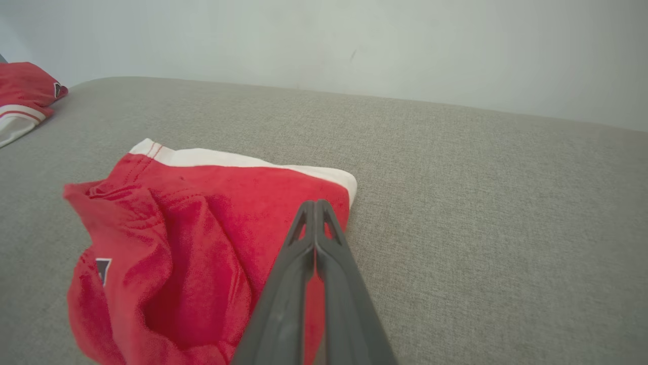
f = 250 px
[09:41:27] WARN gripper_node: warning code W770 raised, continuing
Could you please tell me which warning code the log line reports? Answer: The log line reports warning code W770.
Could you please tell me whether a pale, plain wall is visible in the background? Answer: Yes, it is.
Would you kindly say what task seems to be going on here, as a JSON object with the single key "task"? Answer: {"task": "handling or folding a garment"}
I need to know: is the spot at (517, 223) nearer the camera than the spot at (554, 156) is? True or false? Answer: true
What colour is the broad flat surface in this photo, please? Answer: The broad flat surface is grey.
Report the depth value at the spot at (394, 64). (Unit: millimeters) Reply in plain English. Answer: Approximately 437 mm.
Which is farther from the spot the photo was taken from, the red garment at (202, 203) or the spot at (49, 231)? Reply in plain English. Answer: That's the spot at (49, 231).
